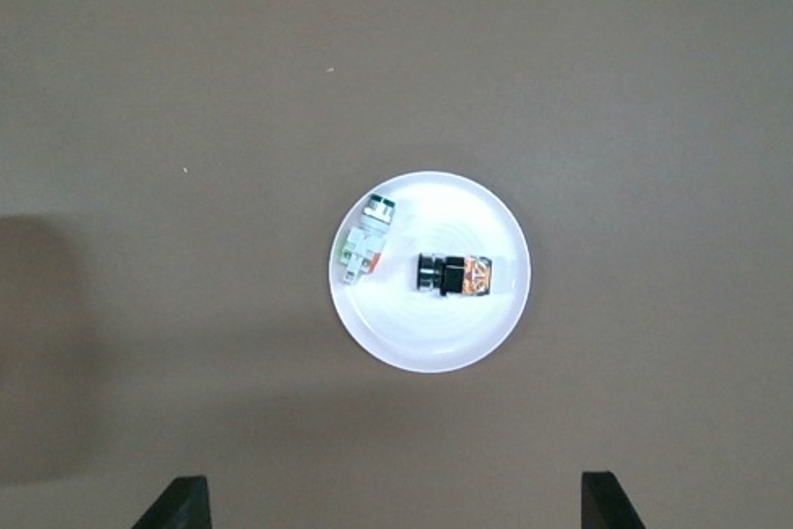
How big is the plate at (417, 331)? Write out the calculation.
Real size ≈ 18.4 cm
Edge pixels: (329, 271), (530, 271)
Size in pixels = 530 − 329 = 201 px
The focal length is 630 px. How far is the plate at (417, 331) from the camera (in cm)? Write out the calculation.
Distance from the camera = focal length × real size / size in pixels = 630 × 18.4 / 201 = 57.7 cm
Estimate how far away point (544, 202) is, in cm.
59.2
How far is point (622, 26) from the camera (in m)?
0.587
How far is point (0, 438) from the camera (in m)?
0.603
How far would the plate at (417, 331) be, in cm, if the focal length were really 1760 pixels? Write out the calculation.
Distance from the camera = focal length × real size / size in pixels = 1760 × 18.4 / 201 = 161.1 cm
